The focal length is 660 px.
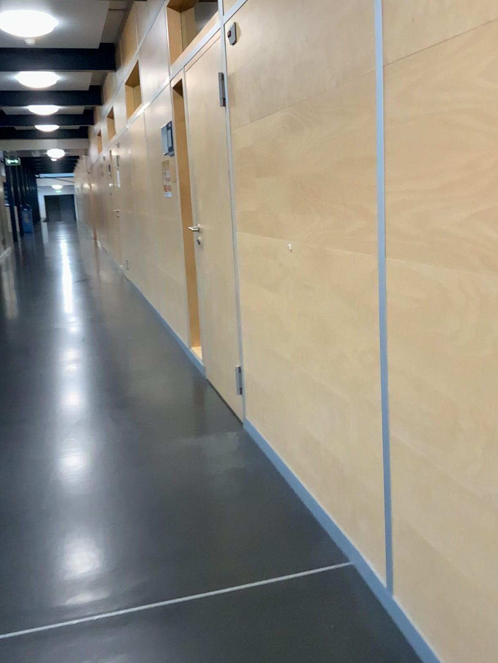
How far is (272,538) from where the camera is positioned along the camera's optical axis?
245 cm

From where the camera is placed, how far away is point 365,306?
1.94 m

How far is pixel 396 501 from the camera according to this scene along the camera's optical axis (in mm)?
1913

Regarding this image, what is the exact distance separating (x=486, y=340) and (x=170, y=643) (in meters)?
1.26

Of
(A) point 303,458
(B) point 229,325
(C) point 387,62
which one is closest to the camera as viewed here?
(C) point 387,62

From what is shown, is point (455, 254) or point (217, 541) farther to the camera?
point (217, 541)

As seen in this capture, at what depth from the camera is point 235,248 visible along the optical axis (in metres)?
3.39

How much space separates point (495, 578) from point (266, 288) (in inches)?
66.5

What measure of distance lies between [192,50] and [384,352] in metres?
2.62

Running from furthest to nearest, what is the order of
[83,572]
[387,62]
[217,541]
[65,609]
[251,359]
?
[251,359]
[217,541]
[83,572]
[65,609]
[387,62]

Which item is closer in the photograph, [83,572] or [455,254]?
[455,254]

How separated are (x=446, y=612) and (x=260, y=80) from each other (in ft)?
6.64

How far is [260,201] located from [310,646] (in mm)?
1733

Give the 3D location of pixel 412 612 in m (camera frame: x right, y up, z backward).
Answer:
(0.46, -0.78, -1.88)

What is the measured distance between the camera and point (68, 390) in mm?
4294

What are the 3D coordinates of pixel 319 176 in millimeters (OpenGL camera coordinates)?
(234, 515, -2166)

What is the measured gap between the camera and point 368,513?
6.89 ft

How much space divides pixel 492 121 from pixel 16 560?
6.92 feet

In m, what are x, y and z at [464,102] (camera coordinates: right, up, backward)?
(0.45, 0.47, -1.34)

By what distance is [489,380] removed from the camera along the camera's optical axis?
1.38 meters

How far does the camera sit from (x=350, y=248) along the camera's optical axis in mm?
1999

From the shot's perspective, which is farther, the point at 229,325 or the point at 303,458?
the point at 229,325

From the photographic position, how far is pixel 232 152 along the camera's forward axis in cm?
318
